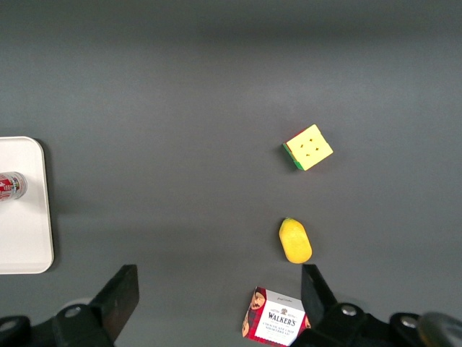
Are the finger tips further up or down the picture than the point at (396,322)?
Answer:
up
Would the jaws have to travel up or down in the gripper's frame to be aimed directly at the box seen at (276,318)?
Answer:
down
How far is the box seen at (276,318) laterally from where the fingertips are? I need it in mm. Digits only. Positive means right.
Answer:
85
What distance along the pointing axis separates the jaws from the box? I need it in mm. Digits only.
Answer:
320
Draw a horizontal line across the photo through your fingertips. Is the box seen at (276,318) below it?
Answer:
yes
